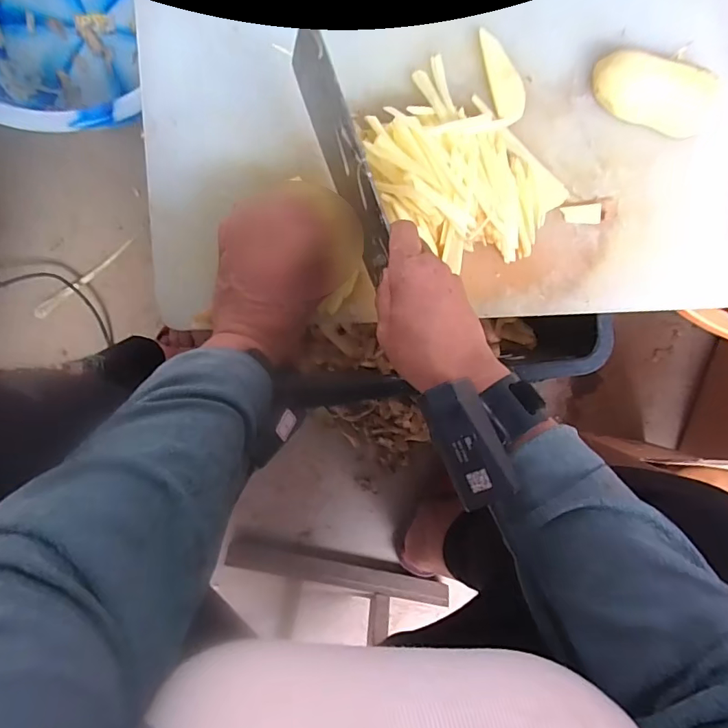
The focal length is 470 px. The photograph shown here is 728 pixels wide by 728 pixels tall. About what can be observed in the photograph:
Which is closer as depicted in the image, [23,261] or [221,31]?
[221,31]

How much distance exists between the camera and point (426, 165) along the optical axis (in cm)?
38.7

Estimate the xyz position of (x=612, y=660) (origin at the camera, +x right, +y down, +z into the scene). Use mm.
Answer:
(129, 154, 243)

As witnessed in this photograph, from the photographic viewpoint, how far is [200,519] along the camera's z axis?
239mm

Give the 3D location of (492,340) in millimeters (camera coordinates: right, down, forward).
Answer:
(146, -26, 532)

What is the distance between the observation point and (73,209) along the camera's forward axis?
0.630m

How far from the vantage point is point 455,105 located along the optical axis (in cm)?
41.7

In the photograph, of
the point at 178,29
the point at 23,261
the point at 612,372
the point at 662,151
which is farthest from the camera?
the point at 612,372

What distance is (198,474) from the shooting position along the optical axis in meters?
0.249

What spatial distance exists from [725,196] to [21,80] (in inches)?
33.74

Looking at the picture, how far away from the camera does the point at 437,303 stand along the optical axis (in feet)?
0.996

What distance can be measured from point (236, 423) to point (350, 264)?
0.181 m

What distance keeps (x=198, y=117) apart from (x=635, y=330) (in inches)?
27.31

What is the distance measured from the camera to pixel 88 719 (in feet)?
0.478

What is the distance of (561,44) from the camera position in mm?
432

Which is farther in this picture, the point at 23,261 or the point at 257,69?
the point at 23,261

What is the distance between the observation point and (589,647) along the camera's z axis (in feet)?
0.824

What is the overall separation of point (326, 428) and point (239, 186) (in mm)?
384

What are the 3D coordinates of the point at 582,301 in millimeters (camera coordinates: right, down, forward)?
(208, -59, 444)

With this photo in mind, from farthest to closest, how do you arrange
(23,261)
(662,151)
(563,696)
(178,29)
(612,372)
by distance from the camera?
(612,372) → (23,261) → (662,151) → (178,29) → (563,696)

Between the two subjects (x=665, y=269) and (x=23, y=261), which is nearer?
(x=665, y=269)

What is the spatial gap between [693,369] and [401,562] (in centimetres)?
55.6

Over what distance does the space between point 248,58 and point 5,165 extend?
40.9 centimetres
